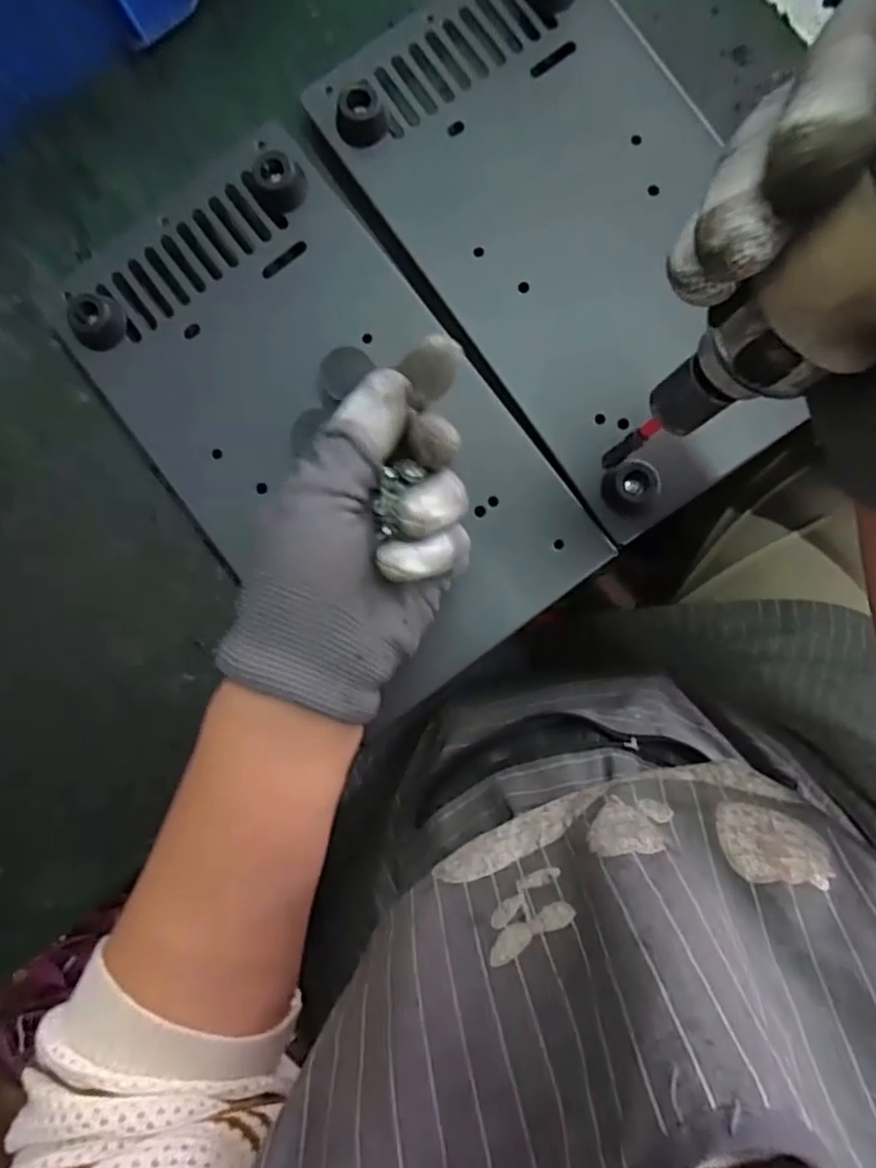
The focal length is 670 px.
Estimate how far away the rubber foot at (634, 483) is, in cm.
30.2
